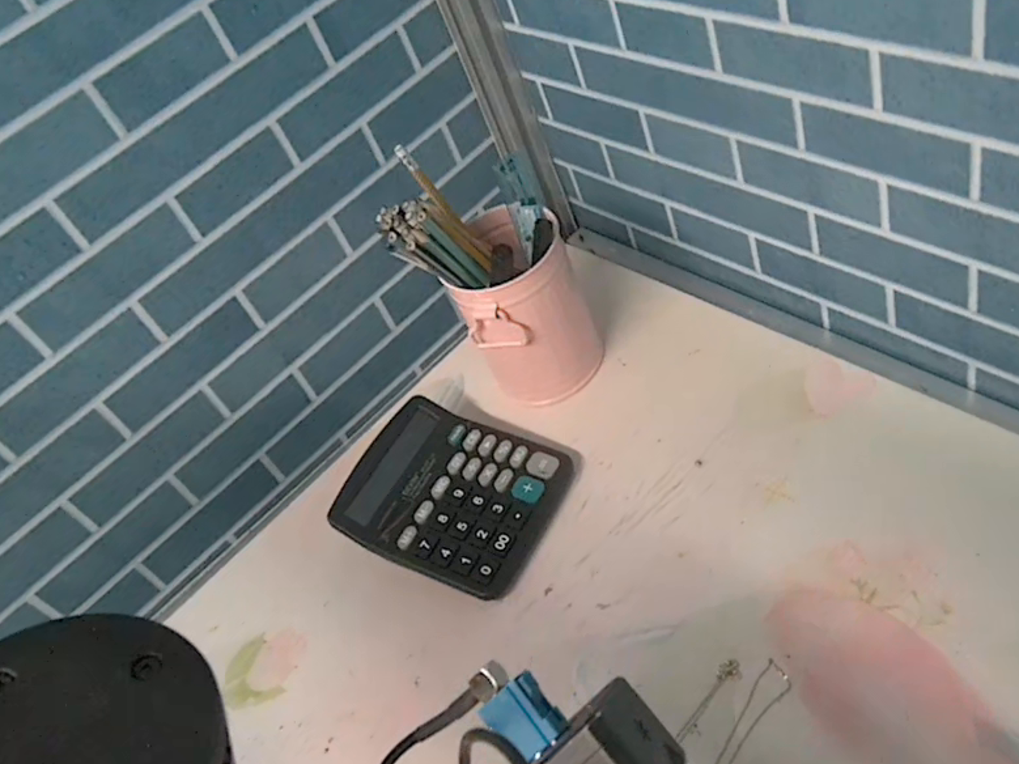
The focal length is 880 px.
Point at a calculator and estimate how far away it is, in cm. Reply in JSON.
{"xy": [450, 496], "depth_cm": 63.8}
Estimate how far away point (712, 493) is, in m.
0.609
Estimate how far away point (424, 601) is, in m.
0.618
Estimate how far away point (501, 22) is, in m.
0.725
